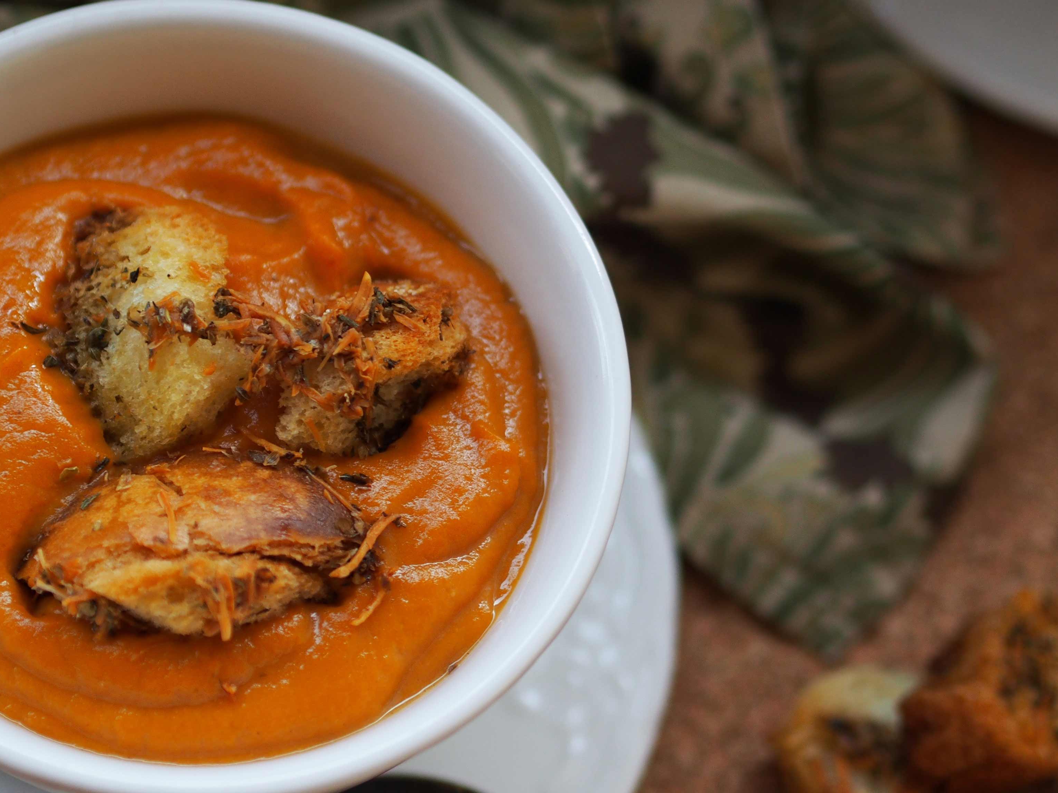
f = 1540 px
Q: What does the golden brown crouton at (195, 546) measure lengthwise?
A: 4.1cm
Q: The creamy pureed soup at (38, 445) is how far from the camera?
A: 19.0cm
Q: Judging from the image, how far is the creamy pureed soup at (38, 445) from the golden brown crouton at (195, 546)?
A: 2.5cm
